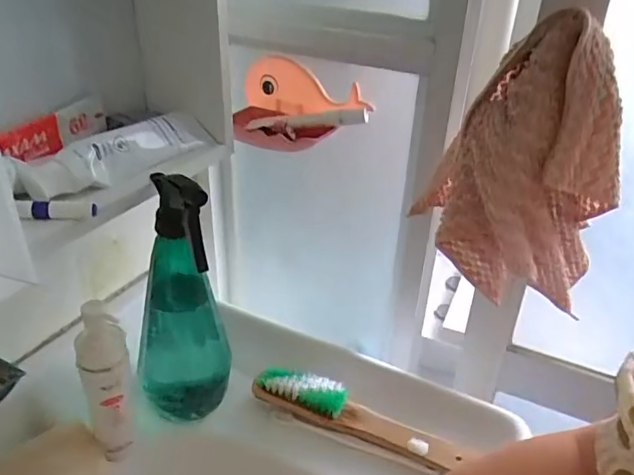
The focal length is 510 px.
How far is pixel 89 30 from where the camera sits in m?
0.656

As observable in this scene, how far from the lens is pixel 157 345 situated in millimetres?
518

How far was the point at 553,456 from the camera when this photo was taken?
0.326 metres

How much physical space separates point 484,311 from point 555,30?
1.045 ft

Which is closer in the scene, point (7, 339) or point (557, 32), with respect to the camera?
point (557, 32)

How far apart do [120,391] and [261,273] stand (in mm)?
331

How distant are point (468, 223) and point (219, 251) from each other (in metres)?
0.391

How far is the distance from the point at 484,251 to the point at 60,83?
0.665 meters

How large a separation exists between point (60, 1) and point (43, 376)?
0.453m

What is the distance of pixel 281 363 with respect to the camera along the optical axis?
1.969 feet

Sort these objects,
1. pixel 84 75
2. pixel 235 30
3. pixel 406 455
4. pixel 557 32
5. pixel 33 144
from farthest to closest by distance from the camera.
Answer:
pixel 84 75 → pixel 235 30 → pixel 406 455 → pixel 33 144 → pixel 557 32

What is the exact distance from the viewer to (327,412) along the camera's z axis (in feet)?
1.756

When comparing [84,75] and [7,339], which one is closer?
[7,339]

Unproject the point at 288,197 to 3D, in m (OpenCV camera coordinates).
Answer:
(-0.037, -0.052, 0.671)

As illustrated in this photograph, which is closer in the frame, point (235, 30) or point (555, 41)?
point (555, 41)

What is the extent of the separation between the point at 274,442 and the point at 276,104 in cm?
37.6

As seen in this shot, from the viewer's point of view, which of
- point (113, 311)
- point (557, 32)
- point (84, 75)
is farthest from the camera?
point (84, 75)

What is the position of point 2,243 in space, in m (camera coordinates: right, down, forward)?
(-0.193, 0.004, 0.321)

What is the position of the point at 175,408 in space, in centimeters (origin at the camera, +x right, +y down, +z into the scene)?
(-14.5, 17.6, 53.4)

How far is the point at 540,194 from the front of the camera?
16.21 inches

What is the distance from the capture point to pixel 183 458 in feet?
1.682

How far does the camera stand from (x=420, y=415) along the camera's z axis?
0.564m

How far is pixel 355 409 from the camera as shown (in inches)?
21.04
